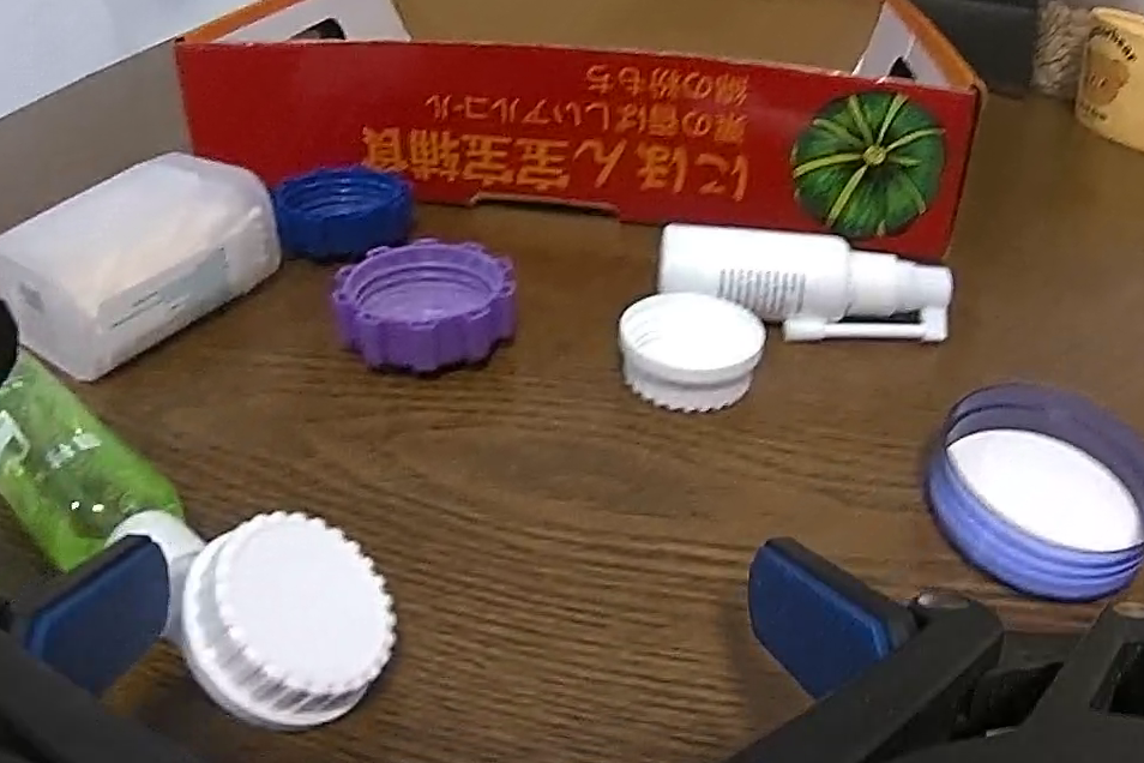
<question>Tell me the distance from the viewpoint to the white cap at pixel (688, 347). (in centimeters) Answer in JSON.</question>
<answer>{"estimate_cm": 24.2}</answer>
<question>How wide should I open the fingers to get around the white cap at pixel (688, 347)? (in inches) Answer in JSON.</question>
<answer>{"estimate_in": 1.6}</answer>
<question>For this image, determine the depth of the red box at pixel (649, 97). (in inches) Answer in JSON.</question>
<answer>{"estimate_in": 12.4}</answer>
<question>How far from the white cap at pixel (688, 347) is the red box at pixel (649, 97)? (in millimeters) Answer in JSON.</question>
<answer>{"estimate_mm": 117}</answer>
